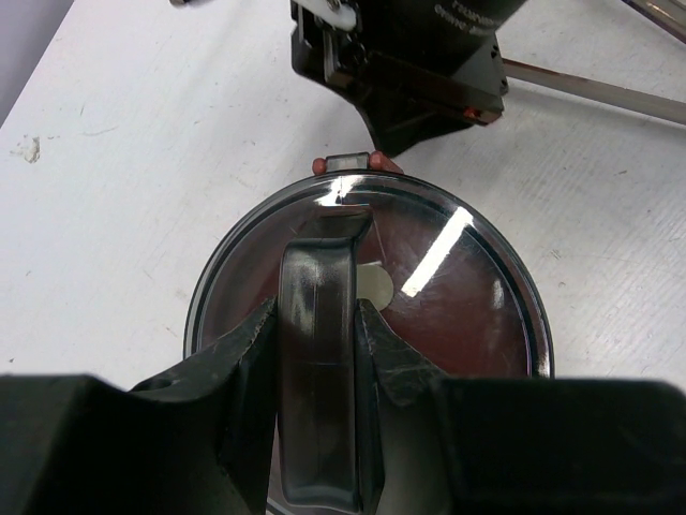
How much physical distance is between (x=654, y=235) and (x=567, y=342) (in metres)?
0.085

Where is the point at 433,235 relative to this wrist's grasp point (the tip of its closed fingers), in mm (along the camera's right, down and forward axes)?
(43, -27, 10)

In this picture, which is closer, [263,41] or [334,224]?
[334,224]

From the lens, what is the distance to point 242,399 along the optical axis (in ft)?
0.254

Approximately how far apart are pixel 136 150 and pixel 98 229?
0.262 feet

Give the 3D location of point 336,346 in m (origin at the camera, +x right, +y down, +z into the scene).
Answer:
(0.000, 0.024, 0.122)

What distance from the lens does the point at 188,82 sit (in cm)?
36.4

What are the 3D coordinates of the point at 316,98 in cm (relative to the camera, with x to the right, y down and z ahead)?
(-1.4, -12.8, 32.9)

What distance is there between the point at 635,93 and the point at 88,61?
454 mm

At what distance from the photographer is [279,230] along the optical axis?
17.1 centimetres

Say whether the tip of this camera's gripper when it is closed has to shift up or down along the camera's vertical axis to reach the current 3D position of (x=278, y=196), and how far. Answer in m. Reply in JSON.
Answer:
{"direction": "up", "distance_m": 0.043}

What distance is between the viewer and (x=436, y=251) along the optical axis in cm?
16.0

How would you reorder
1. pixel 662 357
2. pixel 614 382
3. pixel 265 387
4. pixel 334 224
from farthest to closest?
1. pixel 662 357
2. pixel 334 224
3. pixel 265 387
4. pixel 614 382

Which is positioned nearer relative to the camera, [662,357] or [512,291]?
[512,291]

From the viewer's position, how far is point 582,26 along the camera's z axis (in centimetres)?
28.0

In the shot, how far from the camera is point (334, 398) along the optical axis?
11.9 centimetres

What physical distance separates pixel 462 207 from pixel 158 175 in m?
0.296

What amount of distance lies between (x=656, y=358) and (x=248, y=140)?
32.4 cm

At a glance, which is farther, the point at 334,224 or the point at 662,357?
the point at 662,357

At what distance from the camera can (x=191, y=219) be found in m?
0.354

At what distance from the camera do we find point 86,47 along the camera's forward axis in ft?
1.309

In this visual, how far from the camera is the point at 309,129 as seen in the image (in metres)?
0.329

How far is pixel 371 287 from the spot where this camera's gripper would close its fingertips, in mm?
25

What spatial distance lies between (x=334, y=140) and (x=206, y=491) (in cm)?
28.9

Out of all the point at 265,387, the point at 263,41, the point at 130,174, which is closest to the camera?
the point at 265,387

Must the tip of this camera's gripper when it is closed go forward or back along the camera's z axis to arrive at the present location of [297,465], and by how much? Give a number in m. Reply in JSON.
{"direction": "back", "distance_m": 0.029}

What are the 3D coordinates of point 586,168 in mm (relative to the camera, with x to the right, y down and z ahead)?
(165, -61, 273)
